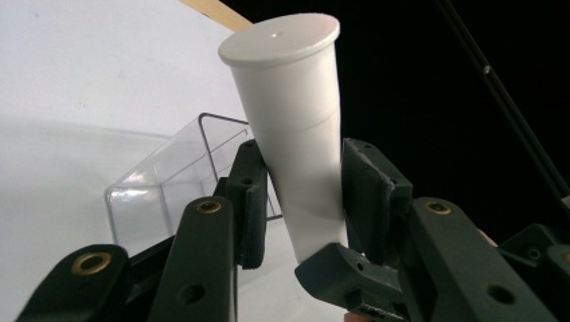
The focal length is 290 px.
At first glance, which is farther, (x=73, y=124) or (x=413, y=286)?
(x=73, y=124)

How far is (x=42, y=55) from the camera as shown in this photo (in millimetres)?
200

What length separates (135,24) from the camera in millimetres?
281

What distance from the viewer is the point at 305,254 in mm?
112

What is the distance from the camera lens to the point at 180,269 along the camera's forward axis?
54 millimetres

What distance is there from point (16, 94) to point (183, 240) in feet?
0.63

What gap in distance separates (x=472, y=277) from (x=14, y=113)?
0.23m

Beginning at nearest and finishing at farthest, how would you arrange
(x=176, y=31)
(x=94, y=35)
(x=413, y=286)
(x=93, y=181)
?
(x=413, y=286), (x=93, y=181), (x=94, y=35), (x=176, y=31)

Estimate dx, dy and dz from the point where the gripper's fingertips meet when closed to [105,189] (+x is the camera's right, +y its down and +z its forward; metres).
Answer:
(-0.132, 0.012, 0.084)

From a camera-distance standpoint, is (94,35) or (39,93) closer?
(39,93)

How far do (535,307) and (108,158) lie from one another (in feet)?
0.76

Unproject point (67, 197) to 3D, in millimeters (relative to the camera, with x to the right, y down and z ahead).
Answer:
(-133, 22, 177)

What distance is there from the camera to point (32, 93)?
18.6 centimetres

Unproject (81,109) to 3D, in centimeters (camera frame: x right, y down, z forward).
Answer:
(-14.5, -3.7, 20.6)

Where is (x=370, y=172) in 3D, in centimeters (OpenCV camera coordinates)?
(2.4, 0.3, 8.2)

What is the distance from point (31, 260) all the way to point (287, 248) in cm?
23.0

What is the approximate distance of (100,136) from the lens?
20.9cm

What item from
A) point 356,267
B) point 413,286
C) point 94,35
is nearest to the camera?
point 413,286

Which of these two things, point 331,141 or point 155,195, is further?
point 155,195

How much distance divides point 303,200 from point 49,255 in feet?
0.51

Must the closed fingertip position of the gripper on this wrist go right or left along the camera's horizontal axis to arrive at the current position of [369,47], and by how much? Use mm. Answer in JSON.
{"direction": "right", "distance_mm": 257}

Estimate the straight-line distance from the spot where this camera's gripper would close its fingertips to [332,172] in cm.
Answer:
2.5

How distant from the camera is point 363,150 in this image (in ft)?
0.30

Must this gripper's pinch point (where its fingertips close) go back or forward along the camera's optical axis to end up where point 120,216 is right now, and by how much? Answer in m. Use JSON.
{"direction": "forward", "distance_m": 0.080}

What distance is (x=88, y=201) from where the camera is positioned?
185mm

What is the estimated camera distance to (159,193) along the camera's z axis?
0.17 meters

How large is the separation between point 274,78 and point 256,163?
0.101 ft
